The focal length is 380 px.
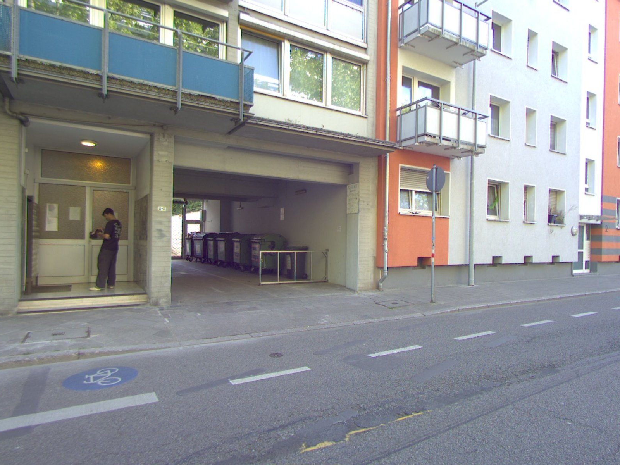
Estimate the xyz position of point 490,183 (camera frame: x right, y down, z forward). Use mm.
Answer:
(6542, -1720, 13963)

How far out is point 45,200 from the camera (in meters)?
8.69

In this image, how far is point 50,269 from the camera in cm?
876

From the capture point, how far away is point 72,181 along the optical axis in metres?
8.95

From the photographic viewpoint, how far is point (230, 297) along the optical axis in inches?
333

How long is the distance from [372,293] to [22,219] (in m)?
7.74

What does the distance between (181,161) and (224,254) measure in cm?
819

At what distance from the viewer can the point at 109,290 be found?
8.20m

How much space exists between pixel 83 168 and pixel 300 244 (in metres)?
6.50

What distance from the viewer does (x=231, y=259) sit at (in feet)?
50.8

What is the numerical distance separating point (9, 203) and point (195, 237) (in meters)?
12.3

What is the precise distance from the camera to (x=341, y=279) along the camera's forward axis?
11.2m

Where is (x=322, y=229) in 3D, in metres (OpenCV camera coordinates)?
(0.40, -0.10, 12.03)

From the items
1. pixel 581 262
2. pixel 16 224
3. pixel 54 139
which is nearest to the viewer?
pixel 16 224

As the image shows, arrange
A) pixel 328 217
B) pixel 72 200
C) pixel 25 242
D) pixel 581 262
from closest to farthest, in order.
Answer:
pixel 25 242 < pixel 72 200 < pixel 328 217 < pixel 581 262

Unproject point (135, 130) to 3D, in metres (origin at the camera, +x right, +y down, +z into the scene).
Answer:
(-3.54, -1.98, 7.67)

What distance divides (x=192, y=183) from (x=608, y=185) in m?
18.3

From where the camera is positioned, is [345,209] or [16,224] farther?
[345,209]

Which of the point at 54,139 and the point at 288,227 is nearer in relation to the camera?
the point at 54,139

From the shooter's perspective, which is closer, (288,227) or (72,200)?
(72,200)

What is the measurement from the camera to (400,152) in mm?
10935

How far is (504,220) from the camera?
13.6m

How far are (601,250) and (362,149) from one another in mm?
14109
